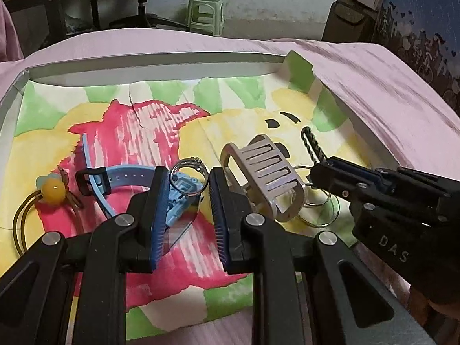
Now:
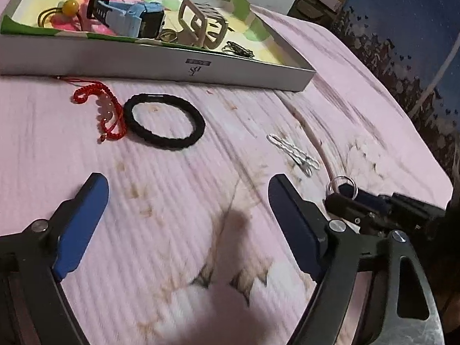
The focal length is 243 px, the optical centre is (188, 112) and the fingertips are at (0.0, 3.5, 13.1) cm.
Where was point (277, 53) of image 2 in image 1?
[359, 150]
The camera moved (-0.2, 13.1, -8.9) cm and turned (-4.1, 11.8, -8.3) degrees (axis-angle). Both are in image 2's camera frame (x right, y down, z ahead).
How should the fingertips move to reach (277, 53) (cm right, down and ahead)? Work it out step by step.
Match in image 1: (359, 150)
Lens distortion: too large to triangulate
Estimated depth ≈ 33.1 cm
Right of the camera ≈ 13.0 cm
Down from the camera ≈ -8.7 cm
From the fingertips = (right, down, depth) − fingertips = (13.0, -8.7, 33.1) − (0.0, 3.5, 13.1) = (13.0, -12.2, 20.0) cm
If I closed now, would that point be between the fingertips? no
